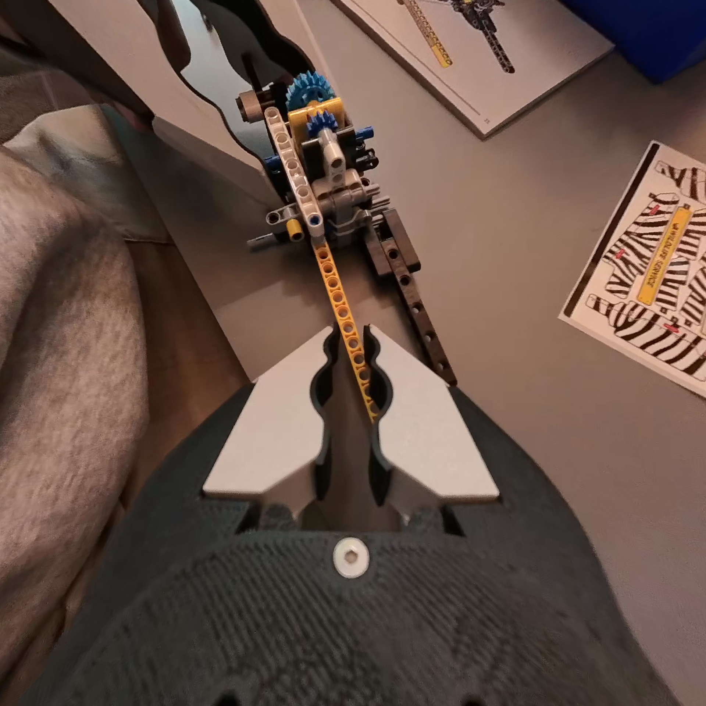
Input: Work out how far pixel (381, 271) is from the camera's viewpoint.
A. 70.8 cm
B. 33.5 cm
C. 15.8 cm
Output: C.
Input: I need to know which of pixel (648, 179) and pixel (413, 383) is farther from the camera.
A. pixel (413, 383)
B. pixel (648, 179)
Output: B.
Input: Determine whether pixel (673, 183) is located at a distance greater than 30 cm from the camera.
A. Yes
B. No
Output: B.
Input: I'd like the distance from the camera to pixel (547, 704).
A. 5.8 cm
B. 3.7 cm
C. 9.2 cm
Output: B.
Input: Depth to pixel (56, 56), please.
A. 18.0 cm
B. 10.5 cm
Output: B.
